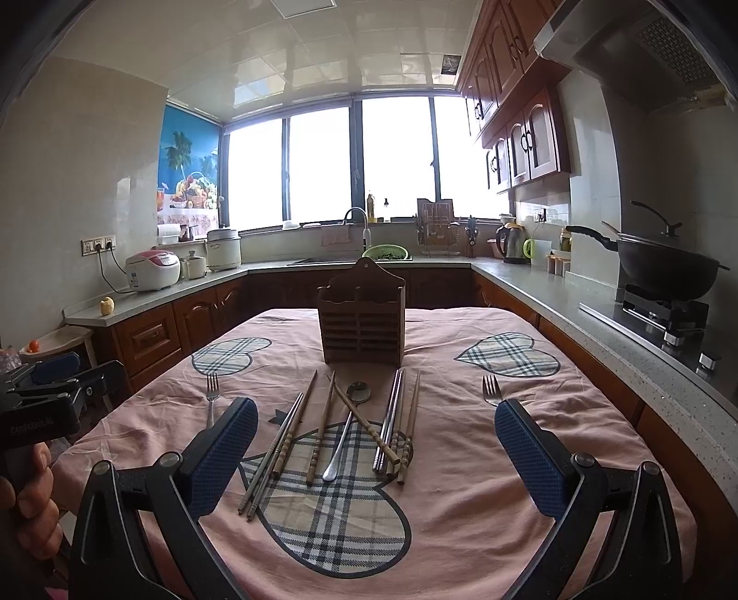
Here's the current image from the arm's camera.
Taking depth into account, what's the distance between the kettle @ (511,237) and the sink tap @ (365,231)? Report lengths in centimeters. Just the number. 97.4
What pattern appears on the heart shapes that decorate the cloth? A plaid (checked) pattern
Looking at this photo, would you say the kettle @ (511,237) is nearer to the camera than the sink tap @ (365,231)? Yes
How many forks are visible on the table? There are two forks visible on the table.
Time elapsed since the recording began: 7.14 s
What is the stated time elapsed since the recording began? 7.14 s
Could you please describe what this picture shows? The picture shows a kitchen in which chopsticks, a spoon, forks and a wooden holder rest on a cloth-covered table, with gripper jaws in the foreground.
